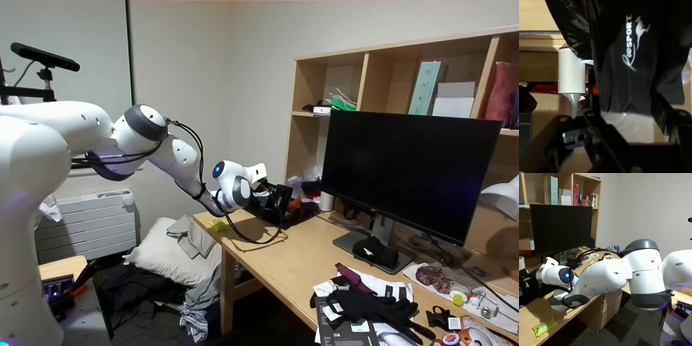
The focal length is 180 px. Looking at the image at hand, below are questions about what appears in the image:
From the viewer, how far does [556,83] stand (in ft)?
1.516

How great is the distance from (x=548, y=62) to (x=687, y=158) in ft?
1.369

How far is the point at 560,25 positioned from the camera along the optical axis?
0.844 feet

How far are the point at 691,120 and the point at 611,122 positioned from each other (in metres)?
0.558

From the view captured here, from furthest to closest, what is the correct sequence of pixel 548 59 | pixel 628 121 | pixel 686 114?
pixel 628 121 → pixel 548 59 → pixel 686 114

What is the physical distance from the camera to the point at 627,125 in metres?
0.674

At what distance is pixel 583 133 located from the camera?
0.117 m

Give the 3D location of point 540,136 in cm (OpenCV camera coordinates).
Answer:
(-3.6, 2.8, 9.7)

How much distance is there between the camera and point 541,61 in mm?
438

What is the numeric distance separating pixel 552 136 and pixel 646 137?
639 mm

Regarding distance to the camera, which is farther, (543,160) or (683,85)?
(683,85)

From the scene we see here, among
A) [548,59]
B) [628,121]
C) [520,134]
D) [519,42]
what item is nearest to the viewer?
[520,134]

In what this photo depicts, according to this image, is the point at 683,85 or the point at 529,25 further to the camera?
the point at 683,85

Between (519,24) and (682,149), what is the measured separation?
1.126 ft

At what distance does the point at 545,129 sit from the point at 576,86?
0.997 feet

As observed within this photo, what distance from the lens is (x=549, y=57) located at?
1.457 ft

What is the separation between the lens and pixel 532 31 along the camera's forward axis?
350 mm

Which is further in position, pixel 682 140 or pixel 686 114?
pixel 686 114

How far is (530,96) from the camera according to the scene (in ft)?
1.331

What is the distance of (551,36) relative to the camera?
1.261 ft

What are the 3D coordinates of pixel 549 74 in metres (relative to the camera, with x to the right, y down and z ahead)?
(-0.144, -0.030, 0.440)

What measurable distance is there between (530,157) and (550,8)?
196 mm
